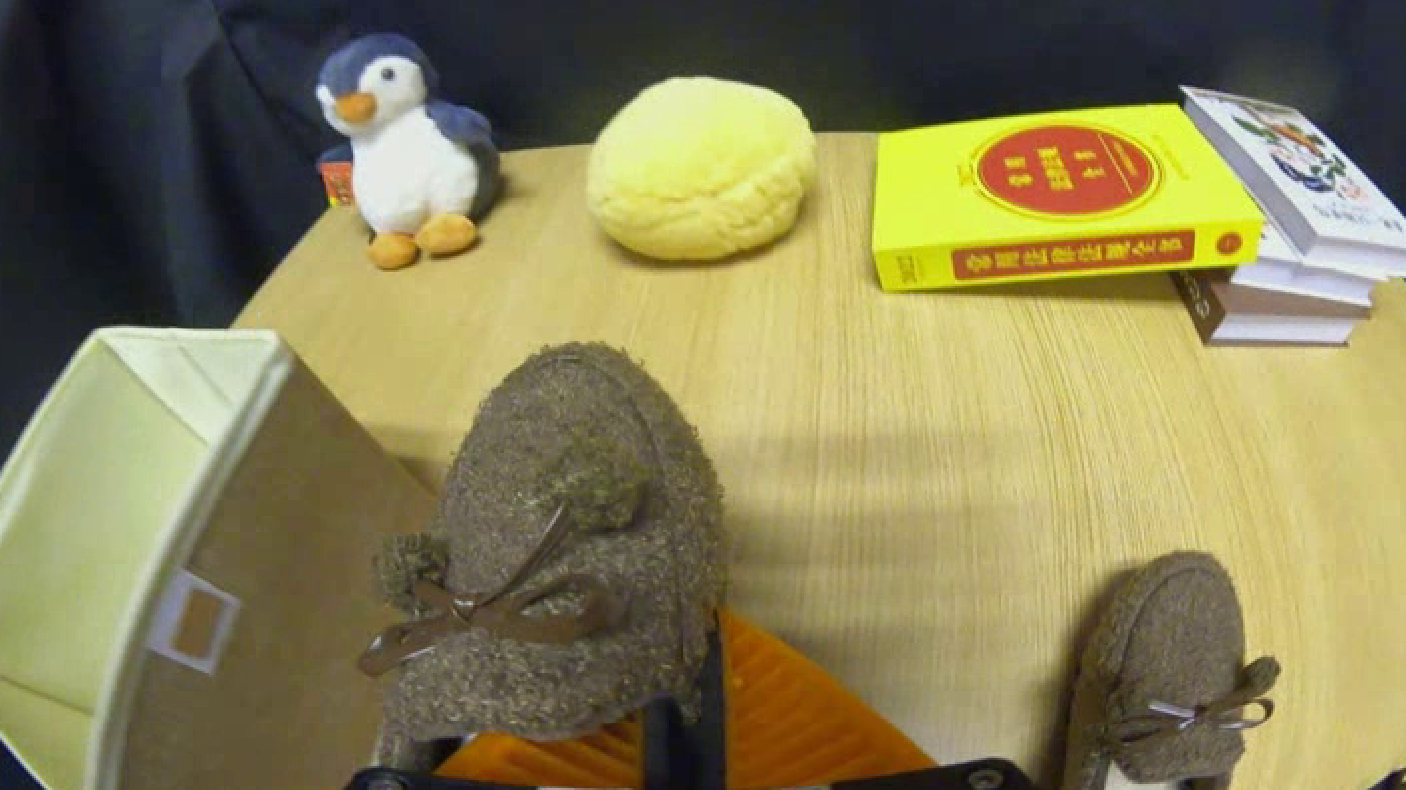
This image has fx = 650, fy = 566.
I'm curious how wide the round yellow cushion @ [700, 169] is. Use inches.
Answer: roughly 6.5 inches
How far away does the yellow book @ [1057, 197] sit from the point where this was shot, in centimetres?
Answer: roughly 37.8 centimetres
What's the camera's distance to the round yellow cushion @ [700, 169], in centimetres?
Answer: roughly 42.0 centimetres
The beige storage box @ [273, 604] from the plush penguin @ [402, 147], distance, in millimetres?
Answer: roughly 444 millimetres
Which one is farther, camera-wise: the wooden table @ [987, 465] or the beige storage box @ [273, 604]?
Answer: the wooden table
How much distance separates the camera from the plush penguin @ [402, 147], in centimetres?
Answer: roughly 50.1 centimetres
